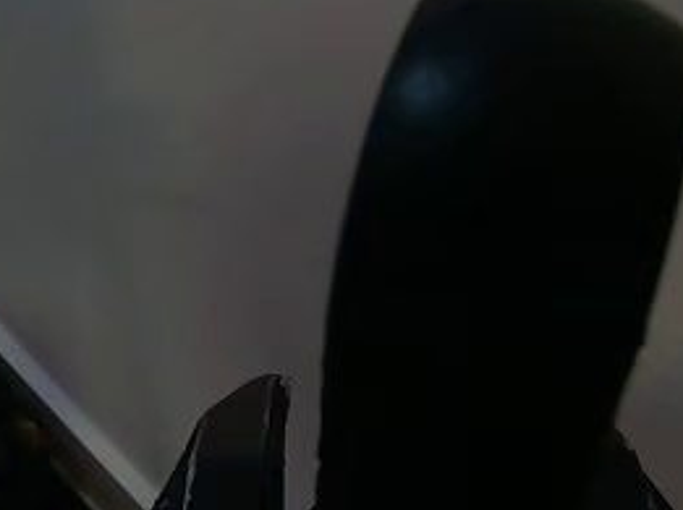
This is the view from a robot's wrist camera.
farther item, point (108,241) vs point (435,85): point (108,241)
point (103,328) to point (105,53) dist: 23 cm
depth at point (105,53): 46 cm
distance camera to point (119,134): 49 cm
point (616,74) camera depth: 6 cm
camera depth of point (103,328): 64 cm
